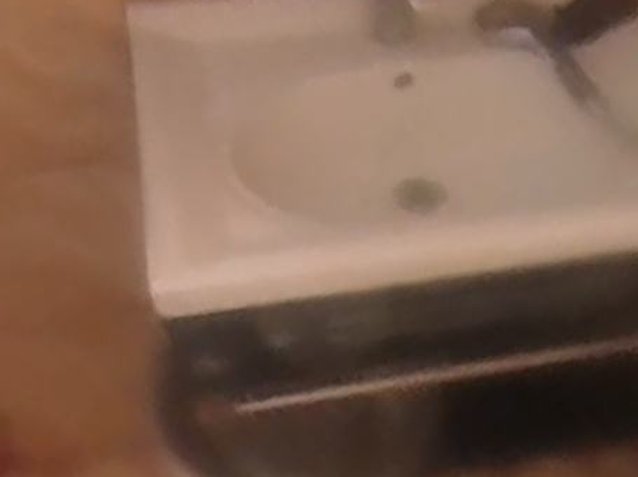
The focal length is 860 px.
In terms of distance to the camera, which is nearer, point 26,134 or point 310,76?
point 310,76

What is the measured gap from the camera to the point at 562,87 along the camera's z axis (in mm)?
928

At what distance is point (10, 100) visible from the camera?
3.861 feet

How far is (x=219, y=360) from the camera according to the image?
0.78m

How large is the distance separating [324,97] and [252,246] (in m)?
0.32

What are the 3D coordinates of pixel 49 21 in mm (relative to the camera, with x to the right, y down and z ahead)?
(-329, -265, 1086)

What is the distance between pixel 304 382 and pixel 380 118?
1.080 feet

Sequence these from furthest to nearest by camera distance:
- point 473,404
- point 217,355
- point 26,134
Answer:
point 26,134
point 473,404
point 217,355

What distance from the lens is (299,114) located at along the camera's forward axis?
1.00m

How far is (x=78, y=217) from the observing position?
1.32 m

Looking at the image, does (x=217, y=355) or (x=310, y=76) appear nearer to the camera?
(x=217, y=355)

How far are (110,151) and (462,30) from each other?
564mm

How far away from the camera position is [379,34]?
3.210 ft

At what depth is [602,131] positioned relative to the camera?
918mm

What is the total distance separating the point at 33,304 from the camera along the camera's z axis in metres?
1.36

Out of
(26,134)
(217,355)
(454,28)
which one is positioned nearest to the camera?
(217,355)

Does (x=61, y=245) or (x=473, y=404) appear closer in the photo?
(x=473, y=404)

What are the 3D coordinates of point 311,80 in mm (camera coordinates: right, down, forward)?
(-8, -180, 998)

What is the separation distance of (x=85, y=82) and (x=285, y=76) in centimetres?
33.2

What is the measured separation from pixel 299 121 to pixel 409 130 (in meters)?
0.13

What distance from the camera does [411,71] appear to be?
97.9 cm

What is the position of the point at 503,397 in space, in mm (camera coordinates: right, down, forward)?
(228, 196, 1051)

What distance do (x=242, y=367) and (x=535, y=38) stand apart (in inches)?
18.49
